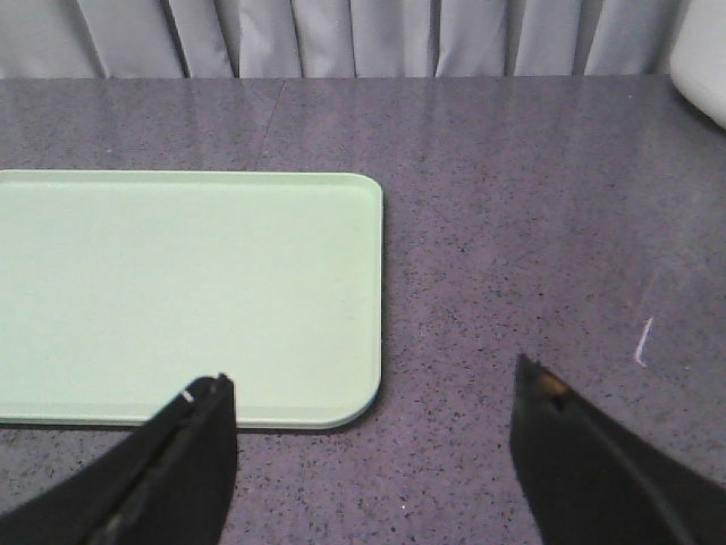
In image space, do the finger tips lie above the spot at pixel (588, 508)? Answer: yes
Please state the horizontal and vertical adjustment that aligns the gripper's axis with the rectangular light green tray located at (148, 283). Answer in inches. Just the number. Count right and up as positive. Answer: -6.2, -3.5
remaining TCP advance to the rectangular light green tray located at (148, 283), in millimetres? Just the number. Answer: 275
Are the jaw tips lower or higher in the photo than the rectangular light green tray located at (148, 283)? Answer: lower
